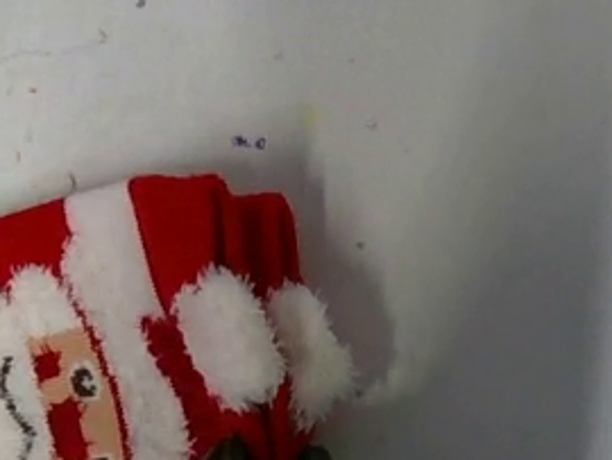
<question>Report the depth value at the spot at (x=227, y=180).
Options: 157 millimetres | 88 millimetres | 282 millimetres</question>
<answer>157 millimetres</answer>
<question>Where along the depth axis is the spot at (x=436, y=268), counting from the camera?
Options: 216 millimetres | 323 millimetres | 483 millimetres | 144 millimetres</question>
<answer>144 millimetres</answer>
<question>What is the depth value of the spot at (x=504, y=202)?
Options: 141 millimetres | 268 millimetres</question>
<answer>141 millimetres</answer>
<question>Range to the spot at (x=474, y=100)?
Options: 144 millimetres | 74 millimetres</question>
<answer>144 millimetres</answer>
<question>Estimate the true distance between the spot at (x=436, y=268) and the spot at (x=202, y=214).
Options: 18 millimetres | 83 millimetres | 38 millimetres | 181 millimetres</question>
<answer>38 millimetres</answer>
